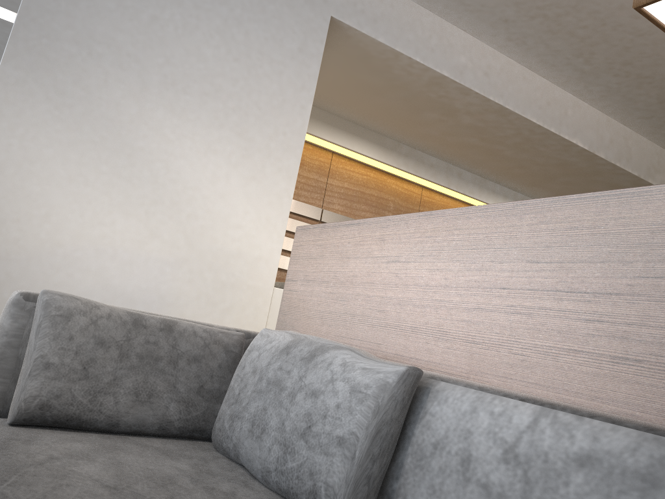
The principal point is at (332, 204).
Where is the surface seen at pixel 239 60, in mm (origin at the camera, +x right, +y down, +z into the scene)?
(-414, -645, 2568)

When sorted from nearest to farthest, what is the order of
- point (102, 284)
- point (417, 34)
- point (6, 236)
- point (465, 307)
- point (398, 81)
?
point (465, 307), point (6, 236), point (102, 284), point (417, 34), point (398, 81)

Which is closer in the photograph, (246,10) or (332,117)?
(246,10)

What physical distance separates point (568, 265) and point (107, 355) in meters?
1.06

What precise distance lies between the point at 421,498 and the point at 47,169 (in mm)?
1775

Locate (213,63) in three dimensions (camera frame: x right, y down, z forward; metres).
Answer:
(-0.52, -0.61, 2.50)

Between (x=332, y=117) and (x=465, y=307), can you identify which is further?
(x=332, y=117)

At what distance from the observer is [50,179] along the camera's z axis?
2.12m

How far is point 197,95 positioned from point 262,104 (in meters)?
0.31

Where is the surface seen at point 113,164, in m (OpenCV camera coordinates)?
(-0.85, -0.15, 2.24)

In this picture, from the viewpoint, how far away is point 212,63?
250 cm

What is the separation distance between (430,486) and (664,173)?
4219mm

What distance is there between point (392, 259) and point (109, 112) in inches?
53.5

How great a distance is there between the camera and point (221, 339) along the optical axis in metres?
1.58

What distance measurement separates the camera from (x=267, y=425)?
119 cm

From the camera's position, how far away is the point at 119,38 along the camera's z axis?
7.53ft

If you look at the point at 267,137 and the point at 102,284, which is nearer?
the point at 102,284

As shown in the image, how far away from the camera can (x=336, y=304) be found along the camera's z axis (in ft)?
5.55

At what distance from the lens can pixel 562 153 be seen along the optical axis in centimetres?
403

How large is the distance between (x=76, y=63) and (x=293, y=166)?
1.00 m

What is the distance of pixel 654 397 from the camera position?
880 mm

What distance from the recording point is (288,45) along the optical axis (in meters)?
2.71

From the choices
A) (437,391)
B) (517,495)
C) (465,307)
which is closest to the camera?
(517,495)
